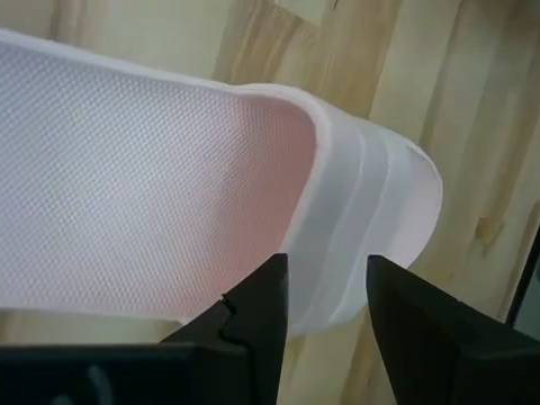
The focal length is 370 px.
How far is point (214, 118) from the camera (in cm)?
14.0
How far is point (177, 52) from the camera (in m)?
0.14
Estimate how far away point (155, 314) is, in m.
0.15
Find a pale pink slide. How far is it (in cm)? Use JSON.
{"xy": [131, 178], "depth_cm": 13.1}
